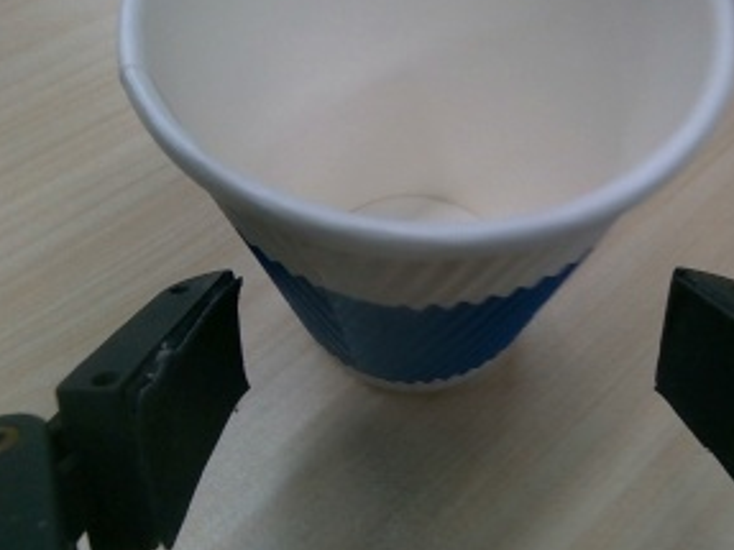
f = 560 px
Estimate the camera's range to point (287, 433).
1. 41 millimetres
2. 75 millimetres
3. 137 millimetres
3
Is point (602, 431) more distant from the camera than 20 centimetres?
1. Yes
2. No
2
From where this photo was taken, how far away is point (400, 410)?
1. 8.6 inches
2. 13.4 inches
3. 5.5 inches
3
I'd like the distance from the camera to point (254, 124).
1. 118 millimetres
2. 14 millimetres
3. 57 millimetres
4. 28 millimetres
1
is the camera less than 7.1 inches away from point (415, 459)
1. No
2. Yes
2
